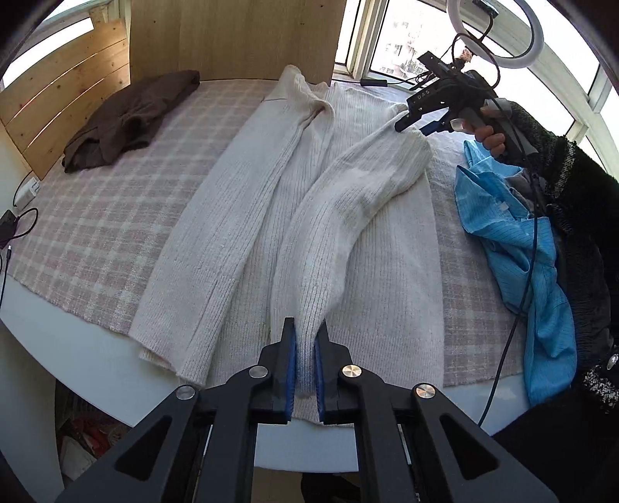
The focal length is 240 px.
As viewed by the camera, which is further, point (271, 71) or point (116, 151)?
point (271, 71)

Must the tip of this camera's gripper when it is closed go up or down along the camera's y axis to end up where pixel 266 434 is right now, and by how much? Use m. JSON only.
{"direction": "down", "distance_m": 0.090}

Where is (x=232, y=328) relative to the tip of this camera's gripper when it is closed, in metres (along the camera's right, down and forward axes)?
(-0.054, 0.013, 0.035)

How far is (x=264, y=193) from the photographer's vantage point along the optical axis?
0.710 feet

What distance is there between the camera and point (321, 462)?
133 millimetres

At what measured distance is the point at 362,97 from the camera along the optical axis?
1.297ft

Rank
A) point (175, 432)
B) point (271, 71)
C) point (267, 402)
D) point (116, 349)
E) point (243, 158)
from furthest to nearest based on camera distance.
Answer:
1. point (271, 71)
2. point (243, 158)
3. point (116, 349)
4. point (267, 402)
5. point (175, 432)

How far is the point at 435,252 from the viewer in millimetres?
224

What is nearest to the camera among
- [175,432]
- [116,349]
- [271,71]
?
[175,432]

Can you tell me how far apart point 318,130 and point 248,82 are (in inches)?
11.49

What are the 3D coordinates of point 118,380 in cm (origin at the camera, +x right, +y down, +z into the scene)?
(-16.0, 10.0, 13.7)

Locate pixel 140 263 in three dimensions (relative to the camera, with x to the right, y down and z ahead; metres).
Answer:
(-0.161, 0.000, 0.191)

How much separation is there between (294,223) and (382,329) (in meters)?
0.114

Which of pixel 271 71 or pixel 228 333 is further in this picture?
pixel 271 71

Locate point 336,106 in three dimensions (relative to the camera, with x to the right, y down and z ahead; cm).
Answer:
(5.2, -27.6, 35.4)

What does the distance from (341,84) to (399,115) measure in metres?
0.233

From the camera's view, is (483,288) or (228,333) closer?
(228,333)

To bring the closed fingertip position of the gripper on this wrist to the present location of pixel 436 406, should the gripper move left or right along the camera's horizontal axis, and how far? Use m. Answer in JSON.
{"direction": "right", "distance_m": 0.040}

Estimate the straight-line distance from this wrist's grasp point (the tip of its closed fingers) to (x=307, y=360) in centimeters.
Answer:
2.6

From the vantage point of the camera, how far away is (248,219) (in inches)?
7.87

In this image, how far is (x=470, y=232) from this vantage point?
9.77 inches

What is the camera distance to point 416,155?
0.938 feet

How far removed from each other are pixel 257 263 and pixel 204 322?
64 mm

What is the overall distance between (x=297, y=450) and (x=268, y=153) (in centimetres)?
28.6

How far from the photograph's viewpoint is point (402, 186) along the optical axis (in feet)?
0.842

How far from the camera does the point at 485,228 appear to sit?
22.4 centimetres

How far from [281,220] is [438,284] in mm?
163
